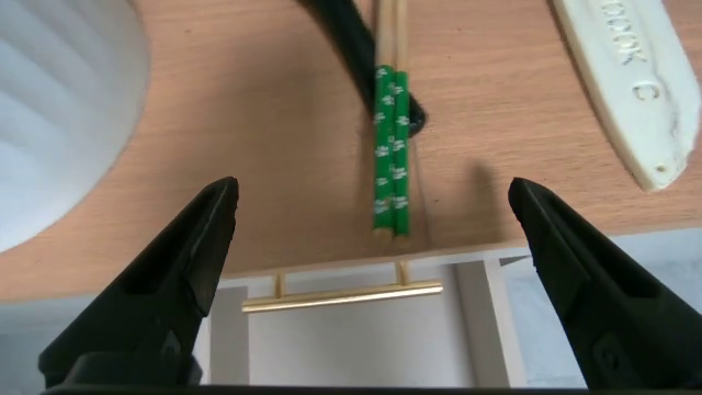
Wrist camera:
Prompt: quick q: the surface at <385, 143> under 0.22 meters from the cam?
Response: Yes.

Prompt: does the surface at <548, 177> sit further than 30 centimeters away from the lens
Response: No.

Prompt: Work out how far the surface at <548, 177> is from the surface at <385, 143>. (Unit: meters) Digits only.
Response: 0.071

